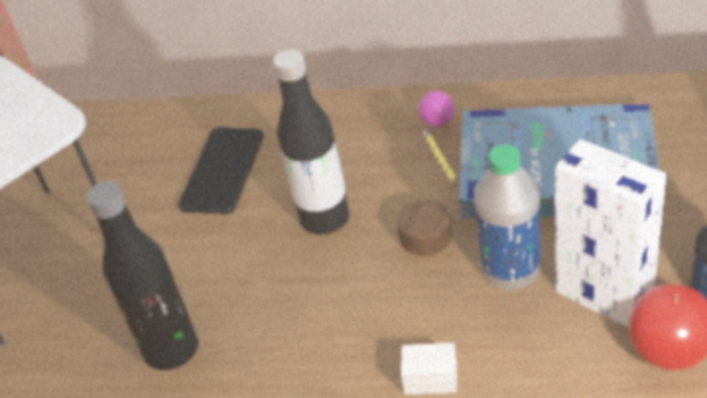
the cylinder seen at (x=424, y=227)–the phone seen at (x=221, y=170) distance: 0.290 metres
camera-to-cylinder seen at (x=424, y=227) distance: 1.144 metres
depth gap the phone seen at (x=221, y=170) vs pixel (x=383, y=389): 0.254 metres
depth at the bottle seen at (x=310, y=150): 1.110 metres
pixel (x=32, y=26) depth: 1.756 metres
